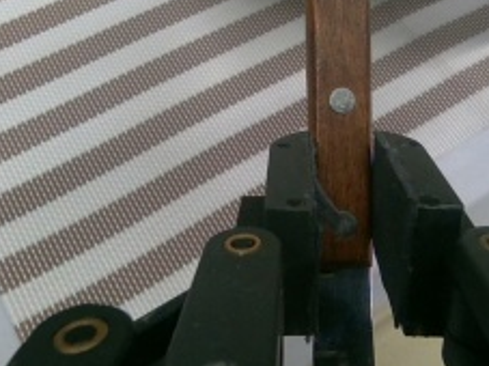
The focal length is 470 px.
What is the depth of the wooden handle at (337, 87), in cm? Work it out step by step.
True size ≈ 1.2 cm
Edges: (309, 88), (370, 87)
Size in the image = √((370 - 309)² + (88 - 87)²) = 61 px
Distance from the camera = focal length × true size / size in the image = 470 × 1.2 / 61 = 9.2 cm
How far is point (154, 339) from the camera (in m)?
0.065
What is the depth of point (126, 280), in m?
0.161
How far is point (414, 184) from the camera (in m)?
0.080
